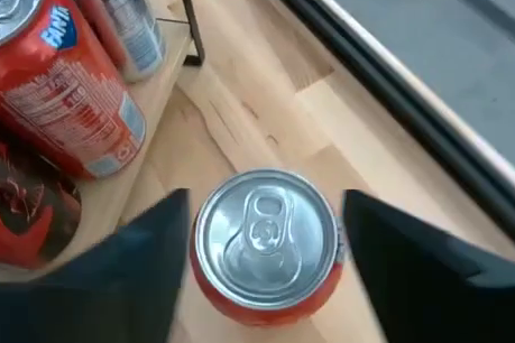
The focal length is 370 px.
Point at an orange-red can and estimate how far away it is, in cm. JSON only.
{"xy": [267, 238], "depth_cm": 14.0}
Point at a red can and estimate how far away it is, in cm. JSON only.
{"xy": [0, 29], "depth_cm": 14.1}
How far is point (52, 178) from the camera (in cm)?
19.9
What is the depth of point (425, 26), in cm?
140.2
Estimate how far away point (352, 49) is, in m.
0.31
